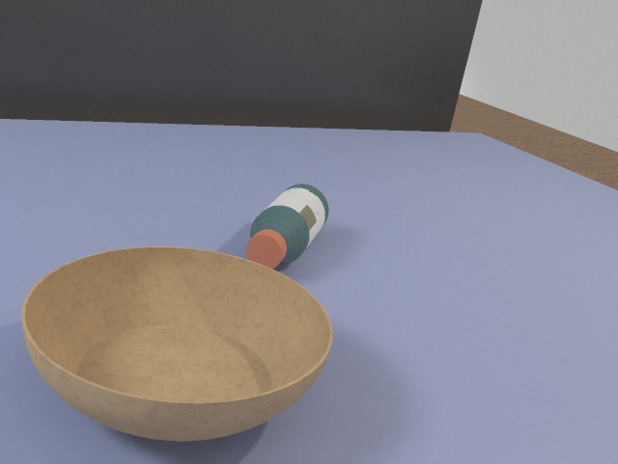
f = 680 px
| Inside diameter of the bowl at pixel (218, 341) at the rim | 16.6 centimetres |
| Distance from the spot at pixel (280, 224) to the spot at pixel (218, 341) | 14.2 centimetres |
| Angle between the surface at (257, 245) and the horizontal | 90 degrees |
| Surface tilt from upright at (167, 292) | 39 degrees |
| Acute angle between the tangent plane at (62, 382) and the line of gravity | 10 degrees |
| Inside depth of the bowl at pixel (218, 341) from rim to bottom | 4.4 centimetres |
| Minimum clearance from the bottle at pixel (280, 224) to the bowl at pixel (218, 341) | 7.7 centimetres |
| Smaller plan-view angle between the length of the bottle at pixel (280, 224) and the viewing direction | 11 degrees |
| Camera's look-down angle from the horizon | 22 degrees |
